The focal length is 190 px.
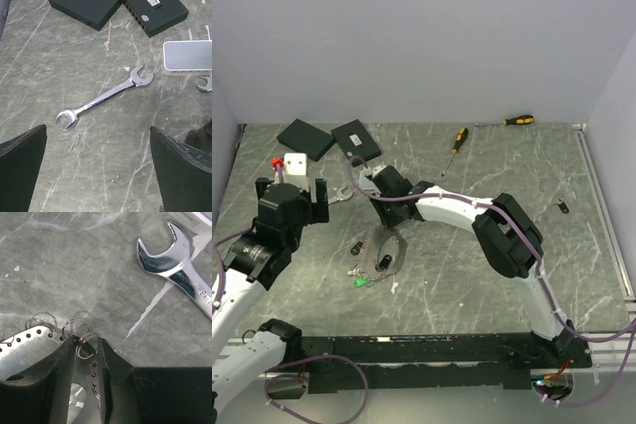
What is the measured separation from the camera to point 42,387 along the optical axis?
61 mm

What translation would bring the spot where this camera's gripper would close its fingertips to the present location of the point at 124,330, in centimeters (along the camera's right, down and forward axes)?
(3.0, -0.8, 0.3)

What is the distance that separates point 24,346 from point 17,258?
71 mm

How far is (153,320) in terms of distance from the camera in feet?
0.49

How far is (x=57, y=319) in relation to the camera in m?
0.15

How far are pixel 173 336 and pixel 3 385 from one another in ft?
0.44

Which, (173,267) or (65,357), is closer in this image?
(65,357)

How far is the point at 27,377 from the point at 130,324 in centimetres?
9.5

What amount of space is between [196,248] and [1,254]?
14.2 centimetres

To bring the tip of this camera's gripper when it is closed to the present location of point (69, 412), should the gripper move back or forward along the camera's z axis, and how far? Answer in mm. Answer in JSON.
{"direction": "forward", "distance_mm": 25}

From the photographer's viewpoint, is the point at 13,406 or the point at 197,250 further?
the point at 197,250

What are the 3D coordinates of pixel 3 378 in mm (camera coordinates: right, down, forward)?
(-91, 53, 163)

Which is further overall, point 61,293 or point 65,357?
point 61,293

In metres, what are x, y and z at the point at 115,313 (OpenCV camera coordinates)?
(0.007, -0.003, 0.149)

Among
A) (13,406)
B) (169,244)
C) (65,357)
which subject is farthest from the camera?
(169,244)

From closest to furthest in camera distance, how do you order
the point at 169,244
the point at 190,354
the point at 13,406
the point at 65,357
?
1. the point at 13,406
2. the point at 65,357
3. the point at 169,244
4. the point at 190,354

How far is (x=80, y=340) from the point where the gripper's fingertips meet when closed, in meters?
0.008

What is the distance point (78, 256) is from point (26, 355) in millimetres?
93

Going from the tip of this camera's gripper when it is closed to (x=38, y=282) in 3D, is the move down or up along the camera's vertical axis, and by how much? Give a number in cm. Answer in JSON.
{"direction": "up", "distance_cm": 4.5}

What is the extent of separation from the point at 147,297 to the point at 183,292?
26 mm

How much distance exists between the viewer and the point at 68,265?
14.1 cm

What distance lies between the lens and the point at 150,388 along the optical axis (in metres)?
0.03

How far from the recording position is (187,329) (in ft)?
0.49

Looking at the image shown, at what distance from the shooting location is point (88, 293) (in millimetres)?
146

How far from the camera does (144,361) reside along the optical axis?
158 mm

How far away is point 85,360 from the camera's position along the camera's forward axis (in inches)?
6.30

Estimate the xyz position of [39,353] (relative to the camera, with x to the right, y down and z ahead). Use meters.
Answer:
(-0.056, 0.030, 0.158)
